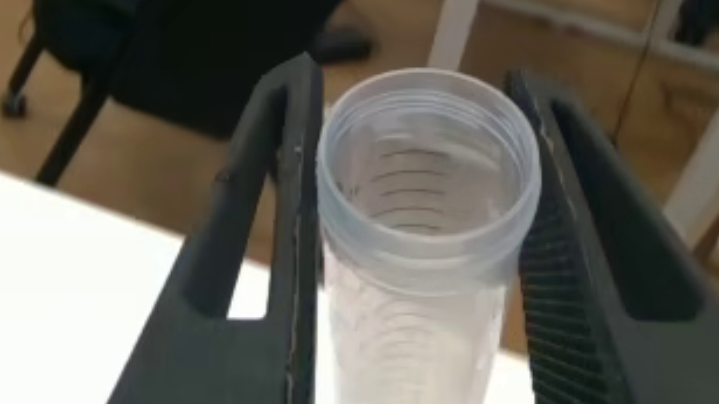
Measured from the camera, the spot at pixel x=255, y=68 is 100.9 cm away.
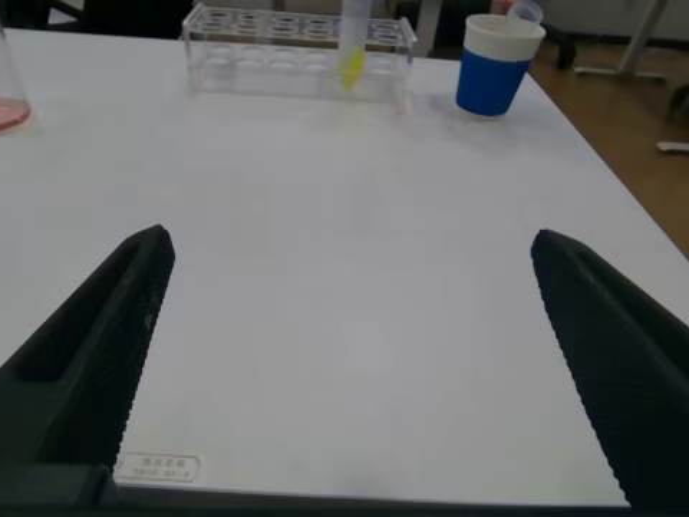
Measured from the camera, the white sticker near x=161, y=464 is 21.4 cm away.
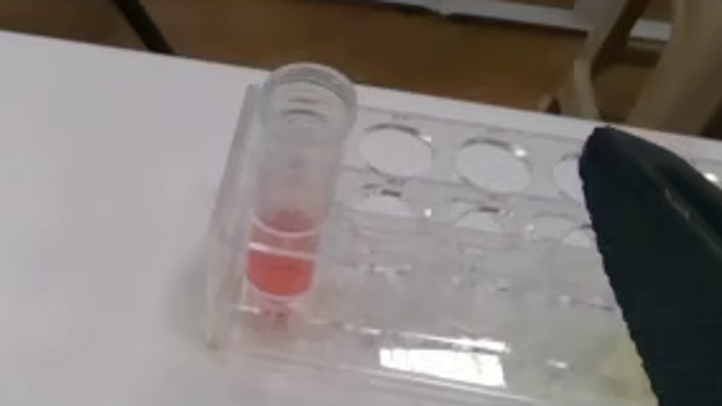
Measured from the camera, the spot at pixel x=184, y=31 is 161.6 cm away.
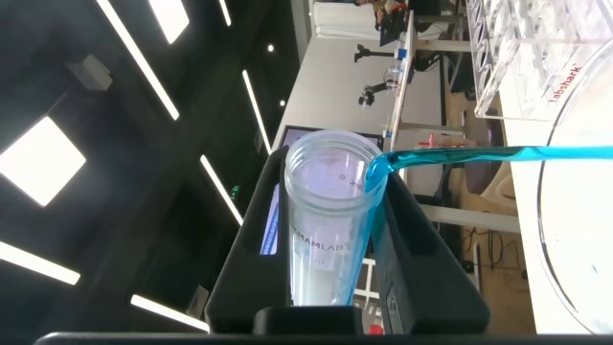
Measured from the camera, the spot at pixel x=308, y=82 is 440.0 cm away.
